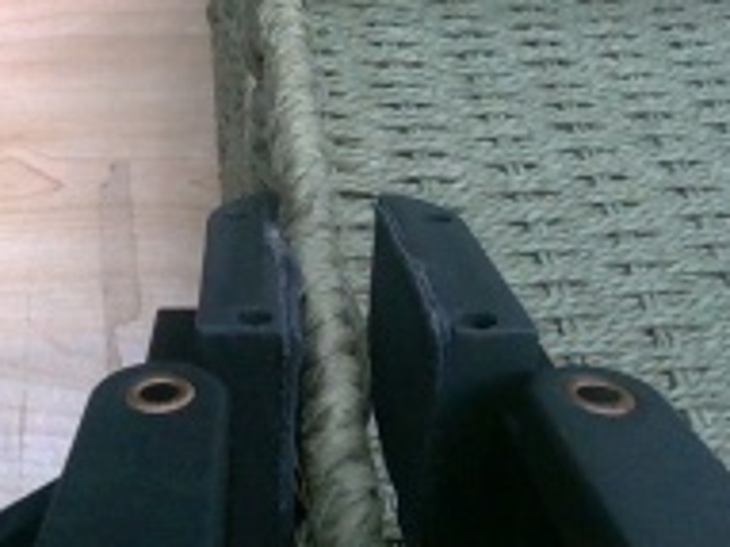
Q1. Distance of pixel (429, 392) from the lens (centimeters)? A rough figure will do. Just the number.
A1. 8

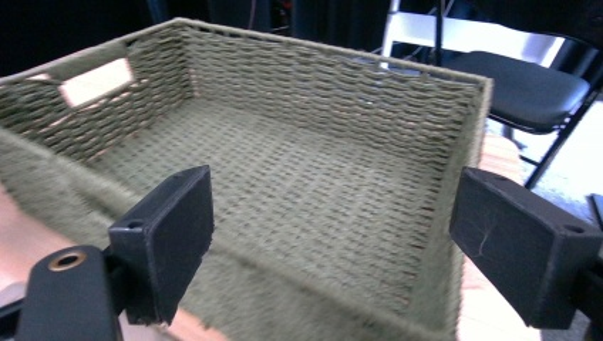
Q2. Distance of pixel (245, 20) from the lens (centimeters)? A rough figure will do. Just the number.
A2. 152

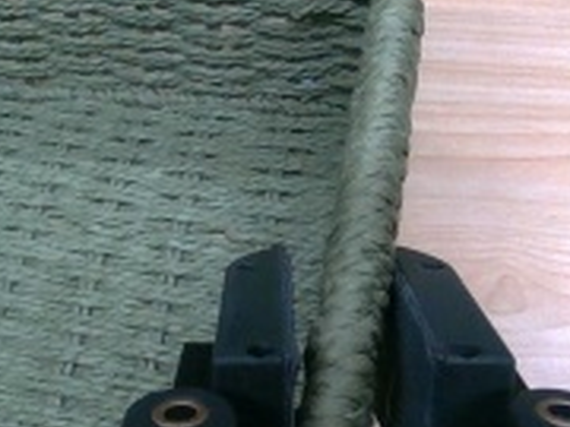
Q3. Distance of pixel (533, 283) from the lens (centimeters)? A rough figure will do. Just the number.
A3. 21

